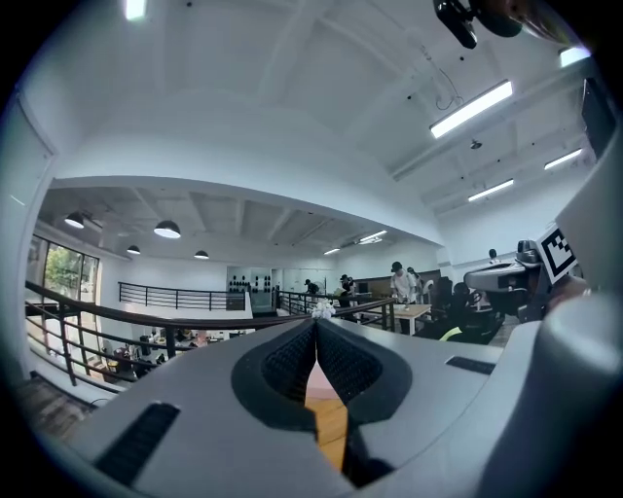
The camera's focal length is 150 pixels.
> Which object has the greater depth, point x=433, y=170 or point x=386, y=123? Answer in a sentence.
That's point x=433, y=170.
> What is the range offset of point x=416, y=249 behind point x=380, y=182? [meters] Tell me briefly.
Roughly 2.31 m.
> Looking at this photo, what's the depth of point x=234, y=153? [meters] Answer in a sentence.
Its depth is about 1.26 m.
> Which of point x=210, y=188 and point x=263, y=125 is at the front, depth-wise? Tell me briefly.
Closer: point x=210, y=188
